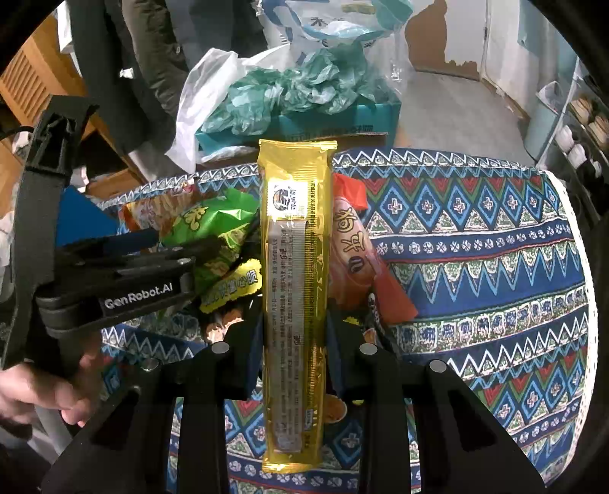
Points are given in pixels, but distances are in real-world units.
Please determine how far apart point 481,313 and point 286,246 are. Going straight from point 481,313 to point 286,246 covers 183 mm.
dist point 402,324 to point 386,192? In the real scene, point 402,324 and point 386,192 are separated by 122 mm, point to point.
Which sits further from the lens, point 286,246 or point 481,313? For point 481,313 versus point 286,246, the deeper object is point 481,313.
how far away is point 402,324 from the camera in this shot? In this image, the depth of point 402,324 is roughly 170 mm.
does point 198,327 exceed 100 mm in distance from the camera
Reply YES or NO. YES
